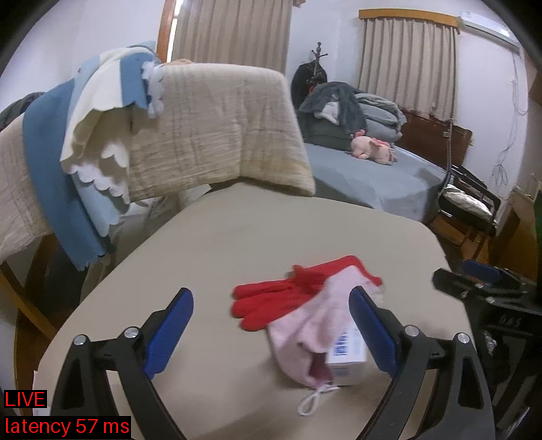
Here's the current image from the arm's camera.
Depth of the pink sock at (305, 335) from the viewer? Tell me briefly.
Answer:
It's roughly 152 mm from the lens.
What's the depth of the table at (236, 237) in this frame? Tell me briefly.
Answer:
It's about 339 mm away.
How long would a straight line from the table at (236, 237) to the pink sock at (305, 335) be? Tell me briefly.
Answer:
I get 218 mm.
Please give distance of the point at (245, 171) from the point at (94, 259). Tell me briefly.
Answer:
About 382 mm, straight-line.
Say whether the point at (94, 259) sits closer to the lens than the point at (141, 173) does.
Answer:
yes
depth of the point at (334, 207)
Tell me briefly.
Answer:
Estimated at 457 mm.
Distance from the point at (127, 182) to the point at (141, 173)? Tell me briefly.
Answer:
Estimated: 79 mm.
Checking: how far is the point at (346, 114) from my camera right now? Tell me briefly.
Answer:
I'd estimate 1197 mm.
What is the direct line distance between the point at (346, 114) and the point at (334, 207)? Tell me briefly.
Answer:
Best guess: 1116 mm.
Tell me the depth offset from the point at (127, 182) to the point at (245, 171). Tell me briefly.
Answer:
Around 209 mm deeper.
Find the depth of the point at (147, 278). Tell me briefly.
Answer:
Estimated at 245 mm.
